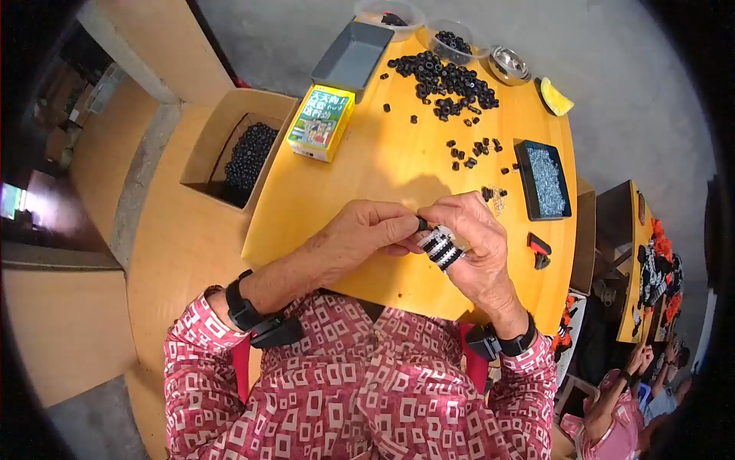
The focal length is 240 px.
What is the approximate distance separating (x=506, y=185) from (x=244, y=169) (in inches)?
32.39

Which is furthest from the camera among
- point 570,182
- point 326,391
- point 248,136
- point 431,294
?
point 248,136

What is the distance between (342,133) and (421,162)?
0.413ft

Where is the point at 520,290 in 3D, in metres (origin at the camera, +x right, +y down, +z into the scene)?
(0.267, 0.098, 0.327)

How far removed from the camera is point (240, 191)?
31.00 inches

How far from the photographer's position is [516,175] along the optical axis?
349 mm

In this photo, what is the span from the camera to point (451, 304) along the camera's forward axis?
322 millimetres

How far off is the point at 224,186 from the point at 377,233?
0.81 m

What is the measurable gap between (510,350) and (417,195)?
255mm

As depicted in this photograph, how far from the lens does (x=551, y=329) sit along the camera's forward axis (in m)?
0.32

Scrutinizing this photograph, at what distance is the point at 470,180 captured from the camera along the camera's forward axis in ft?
1.13

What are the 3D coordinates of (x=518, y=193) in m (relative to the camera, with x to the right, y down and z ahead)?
(0.273, -0.069, 0.346)

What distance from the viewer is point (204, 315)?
208mm

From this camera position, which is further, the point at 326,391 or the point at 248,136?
the point at 248,136

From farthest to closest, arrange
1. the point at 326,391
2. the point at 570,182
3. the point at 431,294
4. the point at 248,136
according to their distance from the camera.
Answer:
the point at 248,136, the point at 570,182, the point at 431,294, the point at 326,391

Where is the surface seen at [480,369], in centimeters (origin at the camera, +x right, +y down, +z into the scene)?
(19.6, 22.6, 31.1)

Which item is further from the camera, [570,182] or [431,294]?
[570,182]

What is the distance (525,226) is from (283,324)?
402 mm

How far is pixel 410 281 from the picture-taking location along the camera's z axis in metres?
0.32

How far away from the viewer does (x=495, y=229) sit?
0.629 ft

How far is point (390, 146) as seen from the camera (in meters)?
0.34

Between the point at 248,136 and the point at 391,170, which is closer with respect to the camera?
the point at 391,170

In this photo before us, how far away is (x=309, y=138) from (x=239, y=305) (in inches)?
8.70
